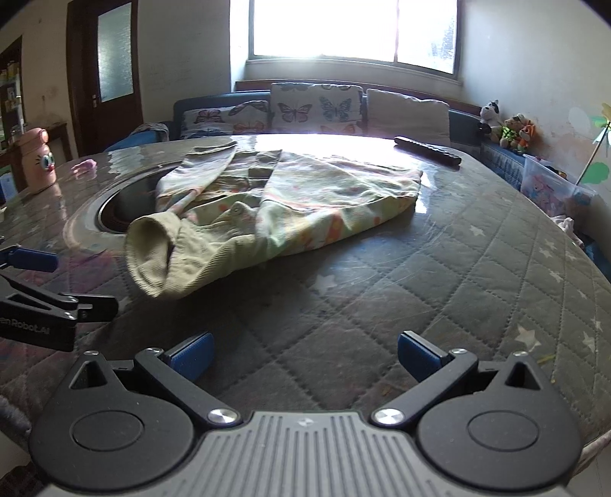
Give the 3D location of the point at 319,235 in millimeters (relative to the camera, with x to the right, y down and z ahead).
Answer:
(12, -26, 248)

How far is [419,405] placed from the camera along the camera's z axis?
6.0 cm

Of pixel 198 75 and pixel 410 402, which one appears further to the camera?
pixel 198 75

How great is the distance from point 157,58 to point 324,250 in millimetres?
2059

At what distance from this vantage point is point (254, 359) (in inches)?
6.40

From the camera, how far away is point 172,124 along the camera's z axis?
1500 millimetres

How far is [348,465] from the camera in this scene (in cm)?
4.4

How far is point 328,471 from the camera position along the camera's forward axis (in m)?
0.04

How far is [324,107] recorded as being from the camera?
1.53 meters

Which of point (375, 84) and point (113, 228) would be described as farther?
point (375, 84)

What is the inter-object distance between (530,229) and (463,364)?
0.37 meters

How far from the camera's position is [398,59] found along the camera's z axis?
6.724 ft

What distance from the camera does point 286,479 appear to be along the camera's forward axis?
0.134ft

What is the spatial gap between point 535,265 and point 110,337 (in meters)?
0.41

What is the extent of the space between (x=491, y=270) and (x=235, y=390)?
248 mm

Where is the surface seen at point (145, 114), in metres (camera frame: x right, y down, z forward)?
(-1.111, -1.053, 1.548)

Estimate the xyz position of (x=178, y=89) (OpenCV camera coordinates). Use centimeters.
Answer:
(-86.8, -121.0, 153.5)

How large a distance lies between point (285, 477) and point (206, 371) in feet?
0.42

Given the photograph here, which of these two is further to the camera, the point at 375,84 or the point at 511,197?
the point at 375,84

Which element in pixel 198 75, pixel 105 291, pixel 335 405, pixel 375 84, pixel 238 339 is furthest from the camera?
pixel 375 84

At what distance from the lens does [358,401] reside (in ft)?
0.46

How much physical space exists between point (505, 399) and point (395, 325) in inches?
5.25

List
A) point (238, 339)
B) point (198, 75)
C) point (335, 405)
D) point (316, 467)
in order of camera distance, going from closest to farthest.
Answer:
point (316, 467)
point (335, 405)
point (238, 339)
point (198, 75)
